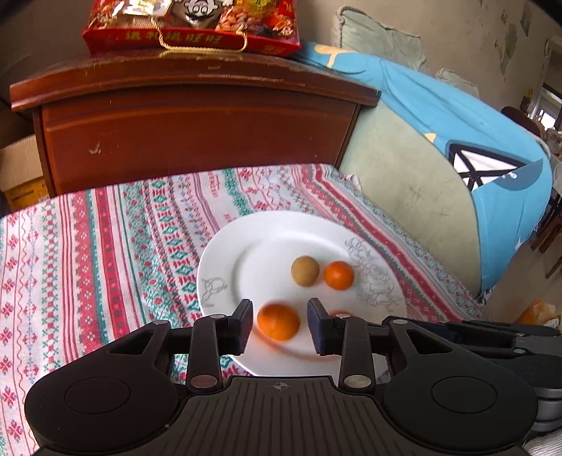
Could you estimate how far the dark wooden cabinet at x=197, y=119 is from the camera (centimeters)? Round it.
about 26 centimeters
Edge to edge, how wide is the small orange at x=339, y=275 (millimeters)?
about 30 millimeters
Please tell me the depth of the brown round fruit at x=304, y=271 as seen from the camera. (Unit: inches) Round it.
about 9 inches
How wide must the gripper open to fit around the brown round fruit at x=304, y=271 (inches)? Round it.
about 1 inch
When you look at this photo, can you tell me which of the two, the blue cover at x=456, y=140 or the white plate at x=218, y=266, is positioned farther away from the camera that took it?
the blue cover
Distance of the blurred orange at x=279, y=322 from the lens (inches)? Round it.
about 7 inches
